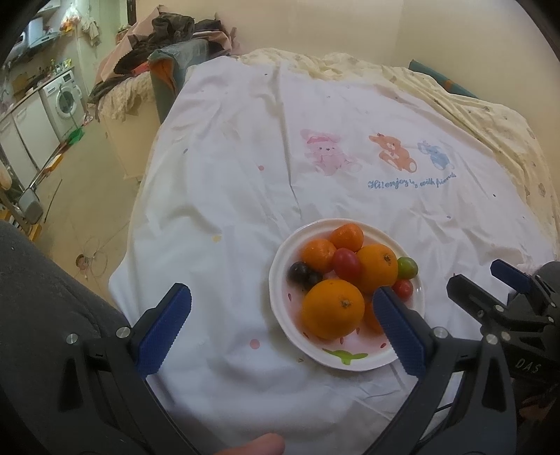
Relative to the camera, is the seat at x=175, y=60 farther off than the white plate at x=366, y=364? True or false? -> true
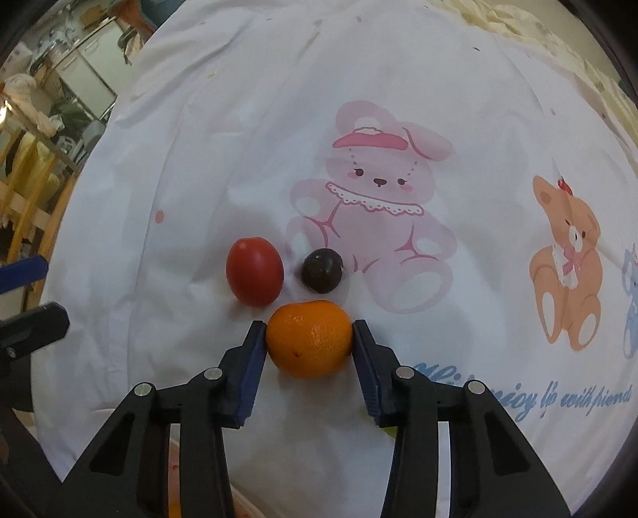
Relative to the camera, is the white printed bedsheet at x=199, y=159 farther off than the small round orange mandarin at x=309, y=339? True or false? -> true
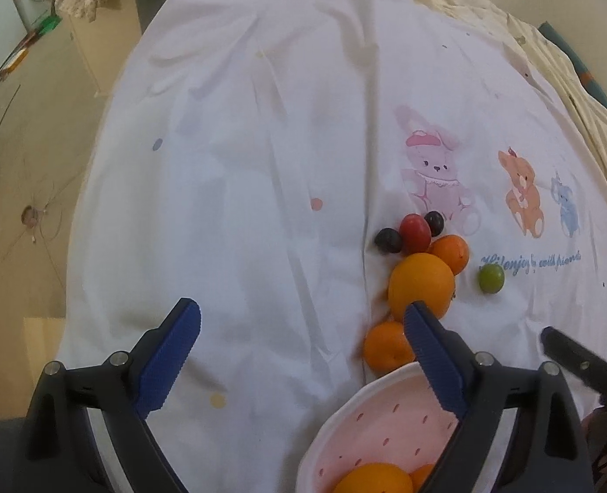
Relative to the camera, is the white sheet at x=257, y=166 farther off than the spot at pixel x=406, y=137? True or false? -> false
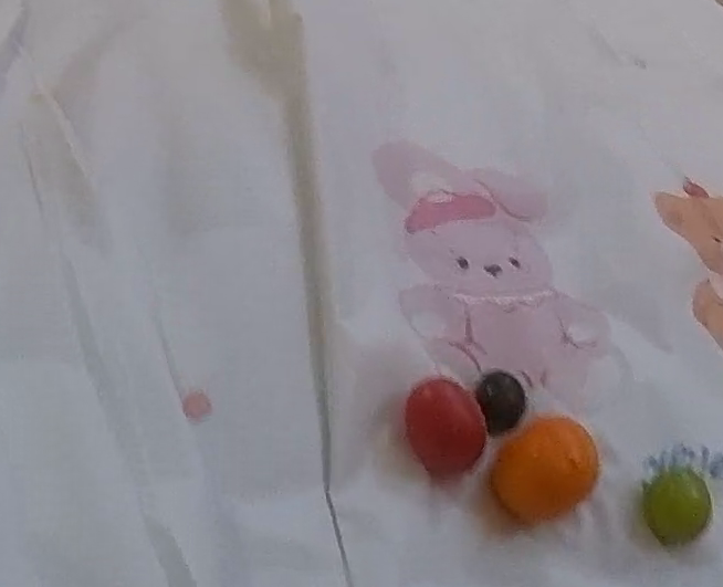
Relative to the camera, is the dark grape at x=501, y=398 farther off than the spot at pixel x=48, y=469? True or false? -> true
